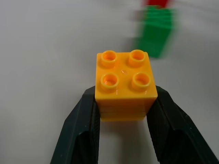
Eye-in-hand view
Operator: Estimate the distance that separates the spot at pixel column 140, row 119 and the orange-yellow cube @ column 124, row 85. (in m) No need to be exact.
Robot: 0.03 m
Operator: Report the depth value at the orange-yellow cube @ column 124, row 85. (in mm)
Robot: 76 mm
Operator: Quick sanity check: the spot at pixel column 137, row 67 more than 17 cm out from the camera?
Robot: no
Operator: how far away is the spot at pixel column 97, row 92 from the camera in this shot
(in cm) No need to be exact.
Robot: 7 cm
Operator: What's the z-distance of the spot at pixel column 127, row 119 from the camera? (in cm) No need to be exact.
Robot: 10 cm
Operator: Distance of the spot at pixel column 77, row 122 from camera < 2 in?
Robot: no
